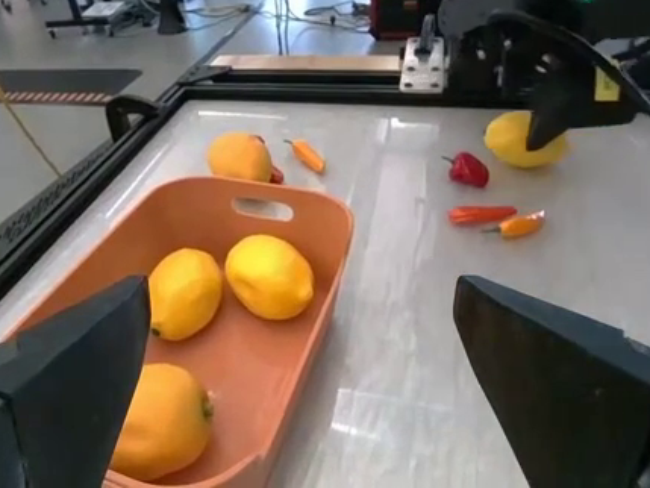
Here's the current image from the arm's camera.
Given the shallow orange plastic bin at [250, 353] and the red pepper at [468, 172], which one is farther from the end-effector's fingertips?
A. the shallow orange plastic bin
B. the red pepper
B
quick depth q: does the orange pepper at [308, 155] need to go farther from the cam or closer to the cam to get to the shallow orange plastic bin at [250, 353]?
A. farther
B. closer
B
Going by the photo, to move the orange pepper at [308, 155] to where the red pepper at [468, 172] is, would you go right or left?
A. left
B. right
B
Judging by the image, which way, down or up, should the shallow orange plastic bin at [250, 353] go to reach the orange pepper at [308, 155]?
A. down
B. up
B
